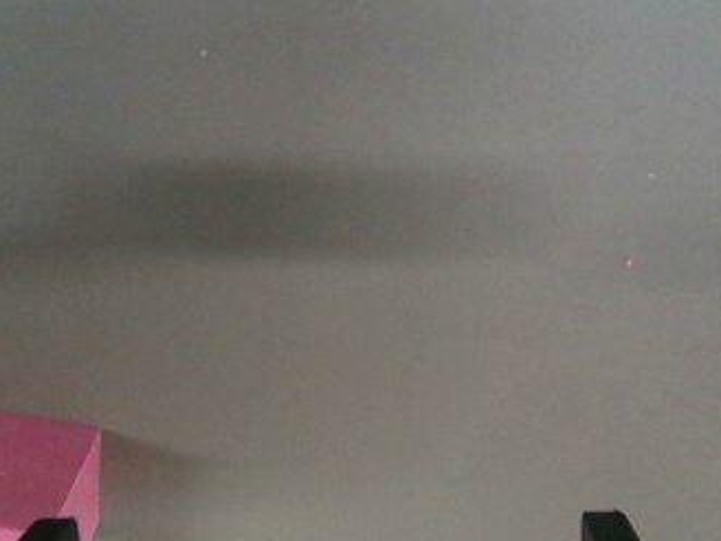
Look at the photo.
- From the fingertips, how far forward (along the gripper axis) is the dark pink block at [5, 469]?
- Projected onto the approach axis, the distance from the fingertips to the dark pink block at [5, 469] comes to 17 centimeters.
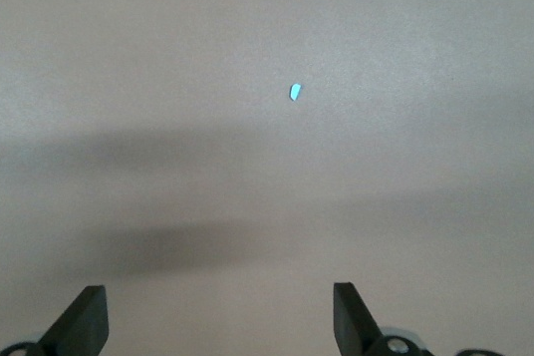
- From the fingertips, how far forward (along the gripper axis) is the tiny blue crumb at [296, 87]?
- Projected onto the approach axis, the distance from the fingertips to the tiny blue crumb at [296, 87] comes to 14 centimeters.
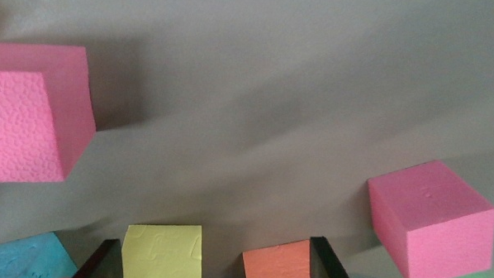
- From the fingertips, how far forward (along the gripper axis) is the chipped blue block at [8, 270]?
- Projected onto the approach axis, the distance from the fingertips to the chipped blue block at [8, 270] comes to 6 centimeters.
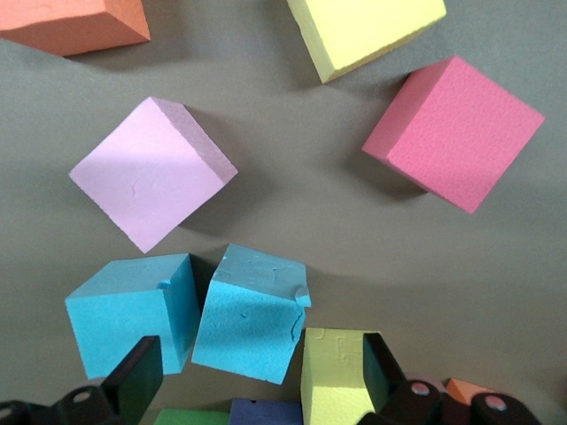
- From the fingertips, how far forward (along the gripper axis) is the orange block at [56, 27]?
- Projected onto the approach axis, the distance from the fingertips to the orange block at [56, 27] comes to 3 centimeters.
